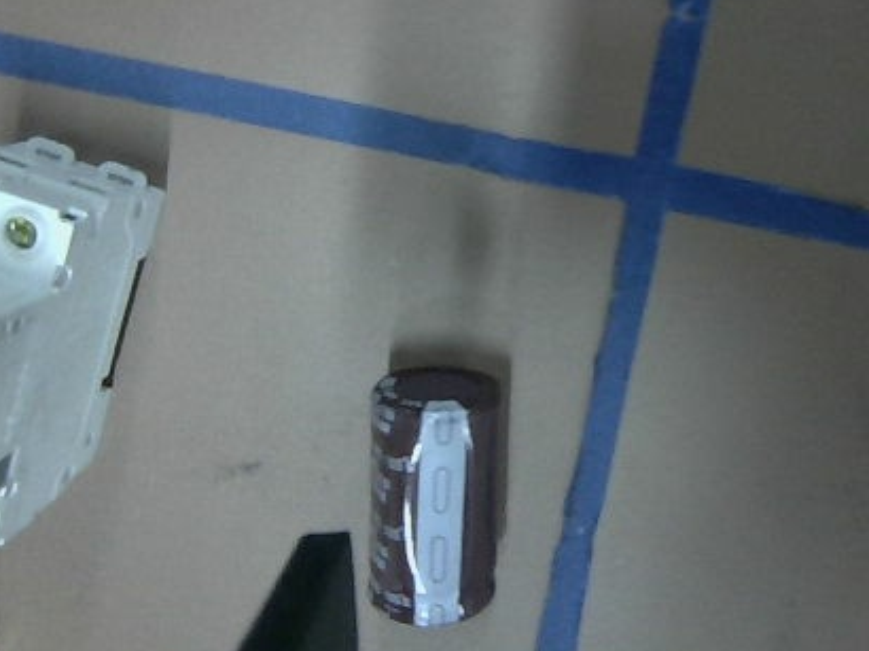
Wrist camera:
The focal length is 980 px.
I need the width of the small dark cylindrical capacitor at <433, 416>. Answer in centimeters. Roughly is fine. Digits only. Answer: 3
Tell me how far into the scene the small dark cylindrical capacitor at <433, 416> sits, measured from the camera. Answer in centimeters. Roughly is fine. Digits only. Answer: 21
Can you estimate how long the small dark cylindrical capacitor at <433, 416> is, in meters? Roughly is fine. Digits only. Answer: 0.06
